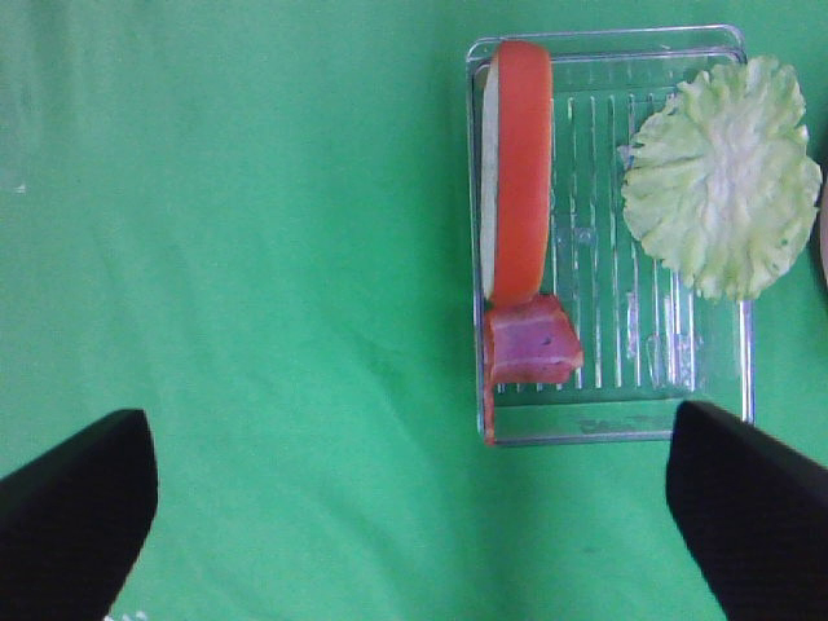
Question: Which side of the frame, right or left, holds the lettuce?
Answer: Right

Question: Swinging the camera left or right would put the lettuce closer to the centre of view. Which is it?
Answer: Right

